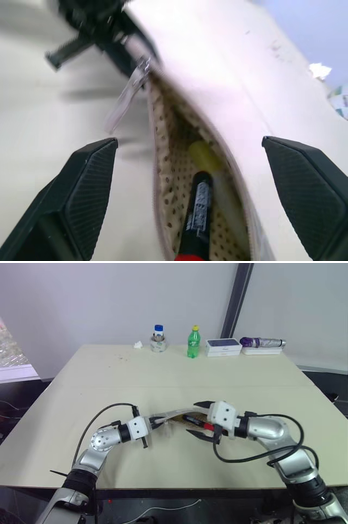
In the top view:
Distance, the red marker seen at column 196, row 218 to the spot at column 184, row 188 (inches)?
1.5 inches
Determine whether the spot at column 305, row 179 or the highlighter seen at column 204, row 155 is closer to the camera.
the spot at column 305, row 179
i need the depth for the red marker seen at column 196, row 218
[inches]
6.5 inches
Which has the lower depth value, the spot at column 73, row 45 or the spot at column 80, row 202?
the spot at column 80, row 202
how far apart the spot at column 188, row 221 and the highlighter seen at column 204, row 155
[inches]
2.7 inches
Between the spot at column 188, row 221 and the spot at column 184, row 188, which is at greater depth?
the spot at column 184, row 188
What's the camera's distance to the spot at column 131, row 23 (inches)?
7.1 inches
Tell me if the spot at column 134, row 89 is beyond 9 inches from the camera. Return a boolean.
false
